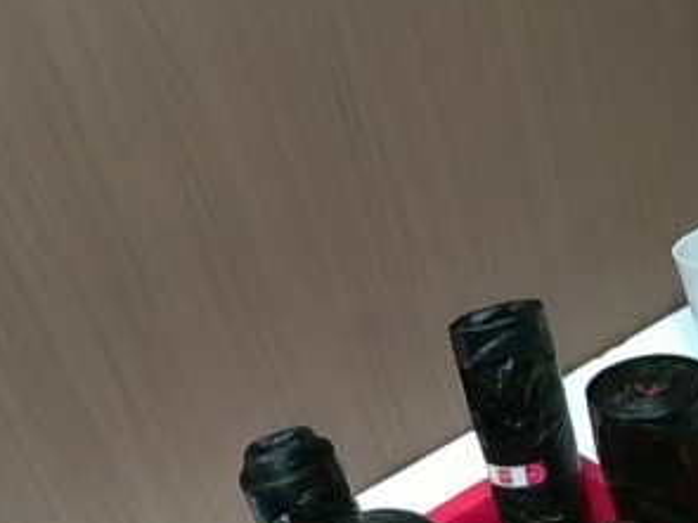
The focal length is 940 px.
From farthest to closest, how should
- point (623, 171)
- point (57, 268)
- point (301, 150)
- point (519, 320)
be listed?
point (623, 171) > point (301, 150) > point (57, 268) > point (519, 320)

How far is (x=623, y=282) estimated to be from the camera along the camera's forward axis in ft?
2.32

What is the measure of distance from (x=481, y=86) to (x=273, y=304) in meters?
0.20

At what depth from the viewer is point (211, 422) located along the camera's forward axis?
584 mm

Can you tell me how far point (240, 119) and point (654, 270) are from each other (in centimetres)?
35.3

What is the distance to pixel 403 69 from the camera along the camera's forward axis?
23.49 inches

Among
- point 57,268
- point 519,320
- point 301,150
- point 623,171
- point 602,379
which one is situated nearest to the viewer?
point 602,379

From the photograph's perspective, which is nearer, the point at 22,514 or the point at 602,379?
the point at 602,379

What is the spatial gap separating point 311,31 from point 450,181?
13.8 cm

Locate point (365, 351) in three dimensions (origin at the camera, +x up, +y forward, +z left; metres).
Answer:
(-0.060, 0.622, -0.011)

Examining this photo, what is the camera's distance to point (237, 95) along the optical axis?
555mm

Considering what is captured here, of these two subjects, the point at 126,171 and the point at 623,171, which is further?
the point at 623,171

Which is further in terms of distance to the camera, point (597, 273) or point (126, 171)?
point (597, 273)

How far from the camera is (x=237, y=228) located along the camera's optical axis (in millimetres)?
569

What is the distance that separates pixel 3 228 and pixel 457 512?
11.28 inches

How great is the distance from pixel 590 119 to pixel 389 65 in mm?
166

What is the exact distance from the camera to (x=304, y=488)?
14.95 inches

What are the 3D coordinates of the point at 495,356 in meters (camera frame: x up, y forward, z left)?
(-0.043, 0.418, -0.066)

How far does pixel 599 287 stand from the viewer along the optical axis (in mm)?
697

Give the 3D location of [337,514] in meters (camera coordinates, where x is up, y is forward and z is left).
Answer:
(-0.104, 0.384, 0.005)

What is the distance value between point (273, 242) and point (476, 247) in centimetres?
15.0

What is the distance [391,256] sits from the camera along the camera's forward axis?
61.8cm

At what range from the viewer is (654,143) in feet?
2.28
